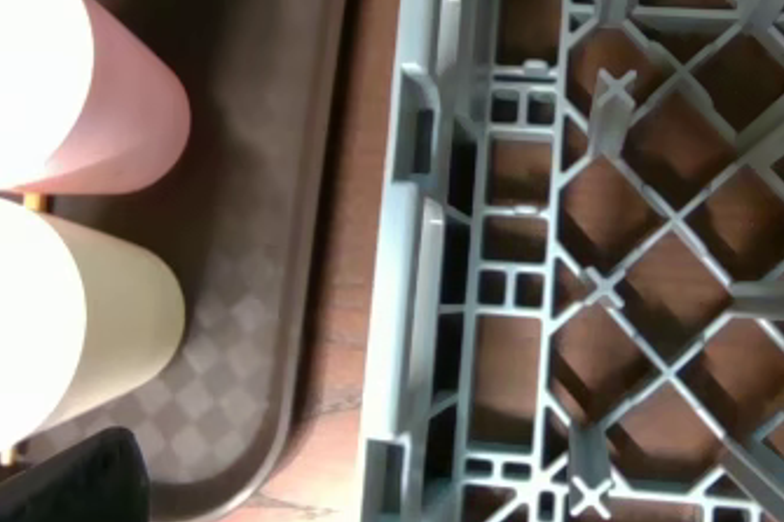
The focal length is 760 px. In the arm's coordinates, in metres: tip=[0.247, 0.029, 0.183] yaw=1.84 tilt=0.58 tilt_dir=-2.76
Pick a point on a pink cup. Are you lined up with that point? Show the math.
Pink cup: at (22, 99)
Going straight down, the gripper lands at: (546, 384)
Gap right in the image ≈ -0.153 m
Gap up in the image ≈ 0.086 m
Image right, in the arm's axes = (cos(yaw), sin(yaw)) = (cos(1.84), sin(1.84)) = (-0.266, 0.964)
Image up, in the arm's axes = (-sin(yaw), cos(yaw)) = (-0.964, -0.266)
Move = gap right × image right + gap up × image up = -0.153 × (-0.266, 0.964) + 0.086 × (-0.964, -0.266) = (-0.042, -0.170) m
Goal = tip + move = (0.247, 0.029) + (-0.042, -0.170) = (0.205, -0.141) m
Distance to move = √((-0.042)² + (-0.170)²) = 0.175 m
Lined up (within 0.02 m)? 0.175 ≥ 0.02, so no
